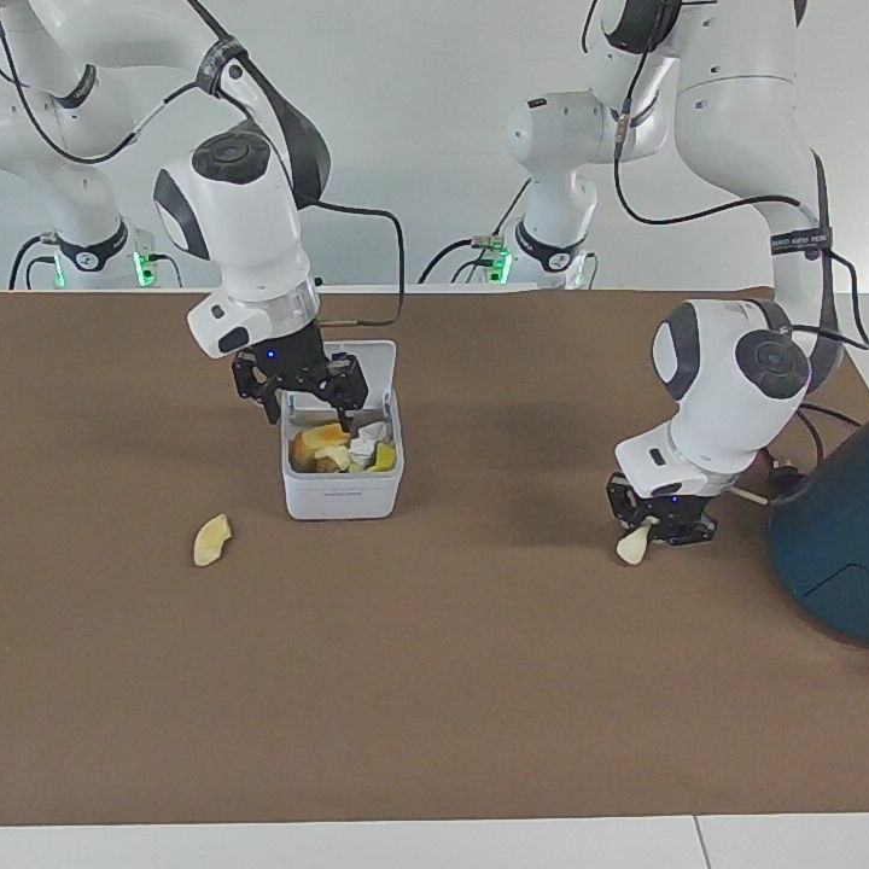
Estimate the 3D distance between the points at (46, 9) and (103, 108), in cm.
37.3
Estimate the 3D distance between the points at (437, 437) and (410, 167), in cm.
97.0
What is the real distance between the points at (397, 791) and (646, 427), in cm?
62.5
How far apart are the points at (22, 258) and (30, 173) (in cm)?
34.0
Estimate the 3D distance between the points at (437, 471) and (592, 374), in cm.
30.7
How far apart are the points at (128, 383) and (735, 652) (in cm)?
89.4
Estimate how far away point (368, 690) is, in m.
0.861
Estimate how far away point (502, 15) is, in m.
1.504
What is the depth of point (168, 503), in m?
1.000
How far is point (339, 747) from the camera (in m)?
0.823
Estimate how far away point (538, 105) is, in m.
1.109
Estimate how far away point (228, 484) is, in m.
1.020
